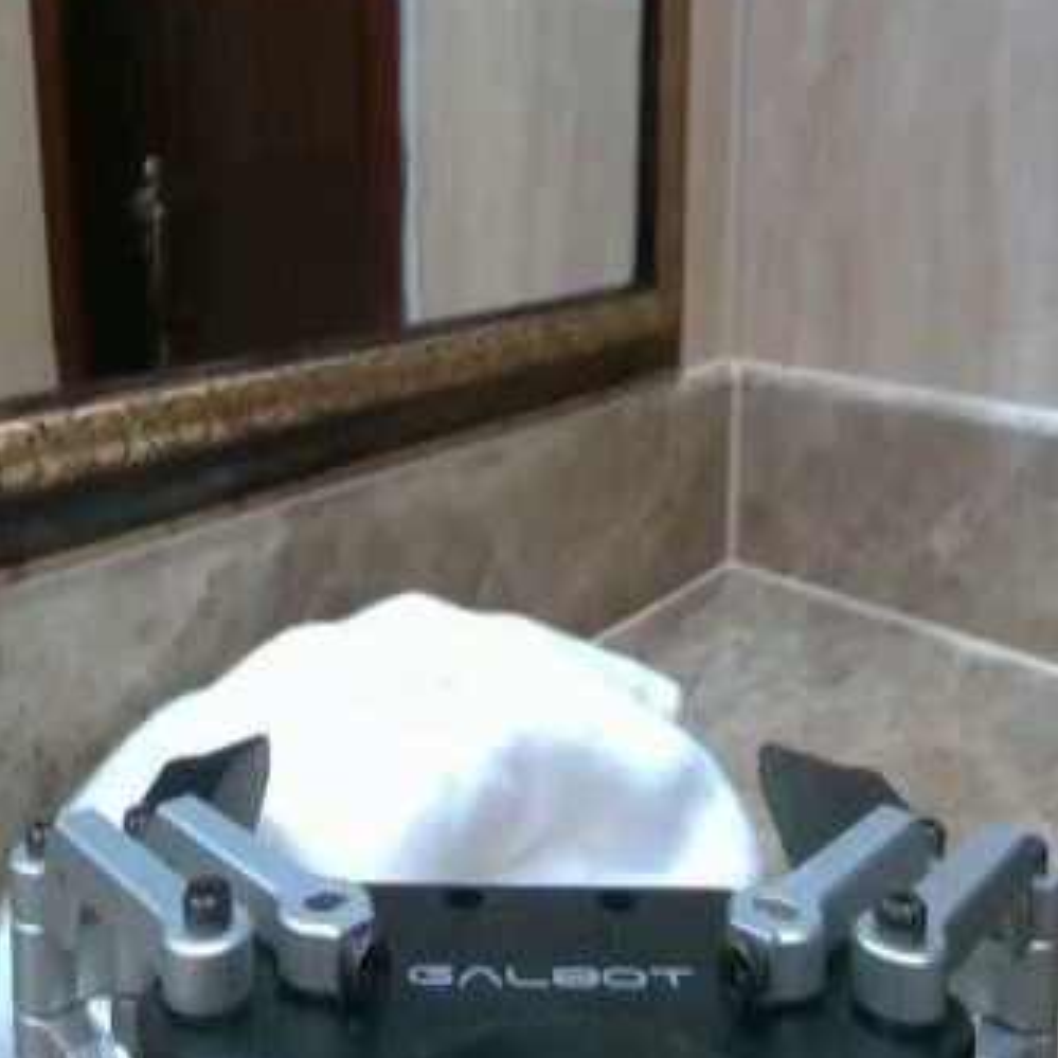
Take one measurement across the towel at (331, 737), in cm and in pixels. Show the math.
True size ≈ 23.5 cm
Endpoints: (133, 734), (698, 743)
Size in pixels = √((698 - 133)² + (743 - 734)²) = 565 px
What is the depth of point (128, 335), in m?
1.55
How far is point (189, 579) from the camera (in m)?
0.47
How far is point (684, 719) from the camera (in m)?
0.62
